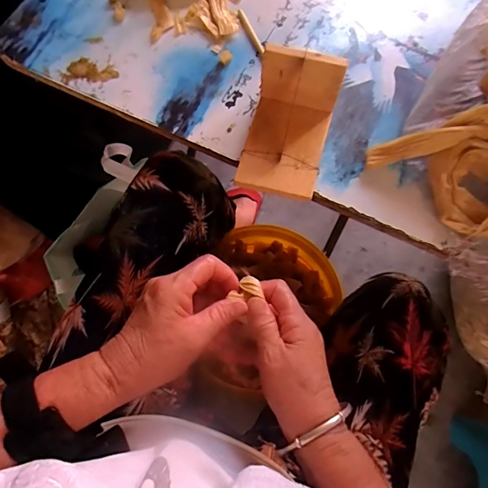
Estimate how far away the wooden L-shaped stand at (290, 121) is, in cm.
35.5
